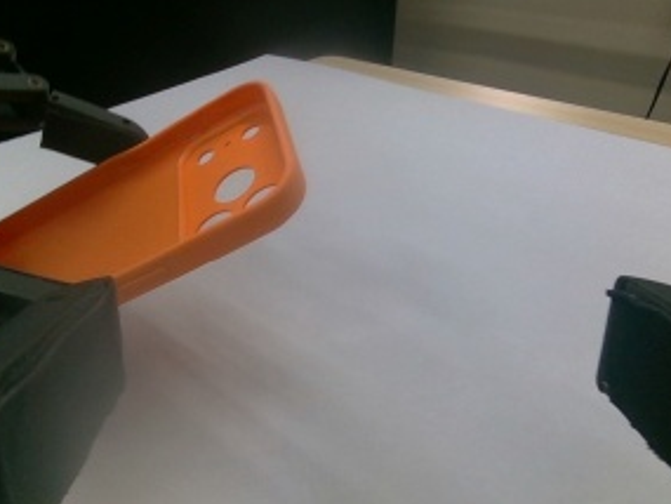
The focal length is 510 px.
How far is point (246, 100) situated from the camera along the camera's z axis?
0.199m

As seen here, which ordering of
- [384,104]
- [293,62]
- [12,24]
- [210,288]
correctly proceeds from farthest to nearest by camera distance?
[12,24], [293,62], [384,104], [210,288]

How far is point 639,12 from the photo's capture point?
1262 millimetres

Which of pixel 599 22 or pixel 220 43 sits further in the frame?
pixel 599 22

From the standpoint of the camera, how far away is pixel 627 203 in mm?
315

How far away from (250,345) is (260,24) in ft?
4.033

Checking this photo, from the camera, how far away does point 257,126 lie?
194 millimetres

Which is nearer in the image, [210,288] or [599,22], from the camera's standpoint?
[210,288]

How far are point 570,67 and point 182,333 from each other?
58.01 inches

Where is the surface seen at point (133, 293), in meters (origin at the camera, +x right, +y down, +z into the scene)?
(-0.063, 0.013, 0.155)

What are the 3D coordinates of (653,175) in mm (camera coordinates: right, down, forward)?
(206, -50, 340)

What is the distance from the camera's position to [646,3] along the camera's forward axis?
1.245m

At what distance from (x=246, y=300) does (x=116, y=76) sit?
2.798 ft

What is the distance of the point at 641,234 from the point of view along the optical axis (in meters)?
0.289

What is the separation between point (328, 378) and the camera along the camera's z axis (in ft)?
0.712

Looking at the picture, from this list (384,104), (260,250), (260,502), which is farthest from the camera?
(384,104)

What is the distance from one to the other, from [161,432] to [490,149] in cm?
29.7

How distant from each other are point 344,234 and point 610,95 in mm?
1368

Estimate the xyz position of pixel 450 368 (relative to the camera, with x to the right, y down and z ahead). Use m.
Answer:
(0.049, 0.049, 0.218)

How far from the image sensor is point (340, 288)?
26.4cm

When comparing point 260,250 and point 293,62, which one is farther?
point 293,62

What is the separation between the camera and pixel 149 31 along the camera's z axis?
993 mm

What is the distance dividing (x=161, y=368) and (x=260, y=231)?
0.359ft
